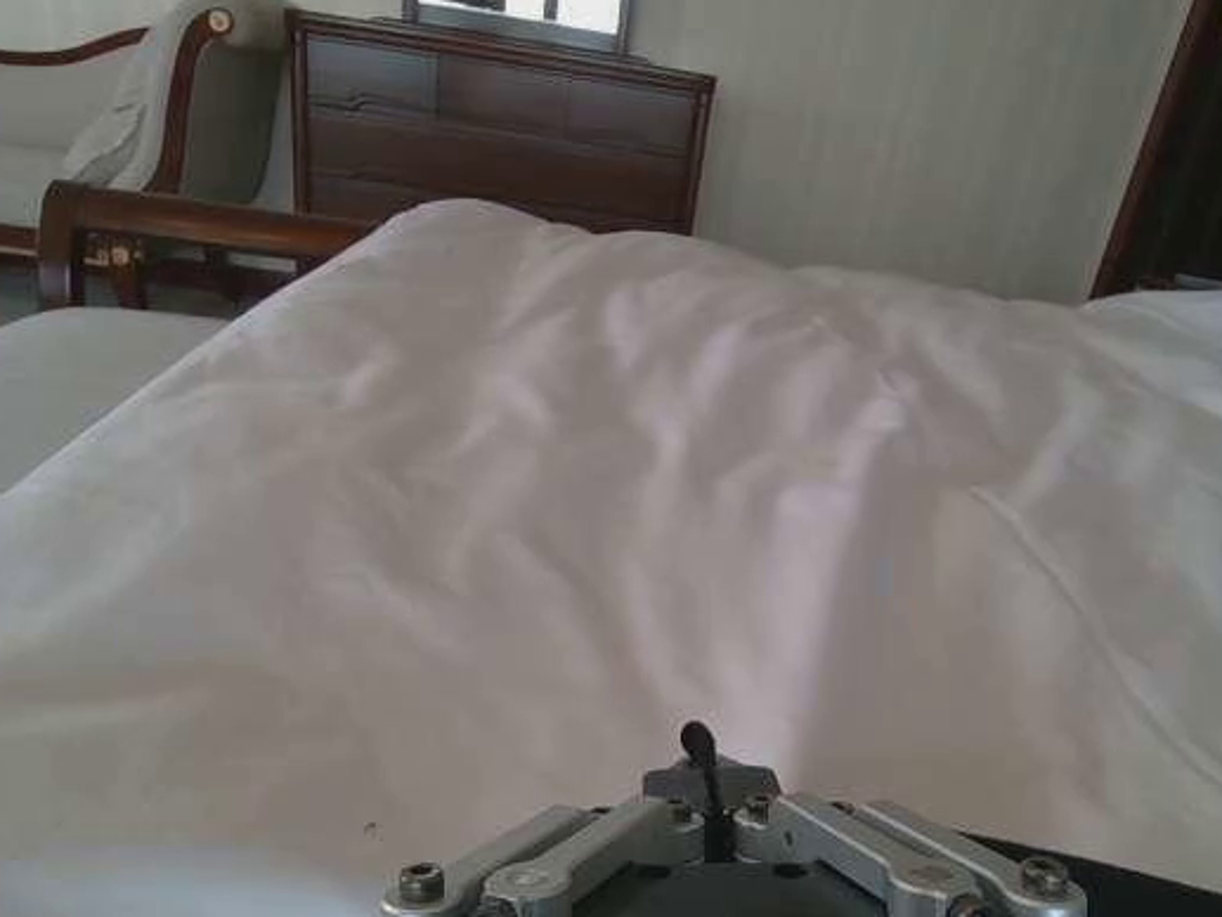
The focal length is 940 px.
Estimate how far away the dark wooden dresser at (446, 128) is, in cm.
259.8
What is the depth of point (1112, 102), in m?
3.12
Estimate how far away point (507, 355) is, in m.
0.66
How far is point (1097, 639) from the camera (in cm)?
40.8
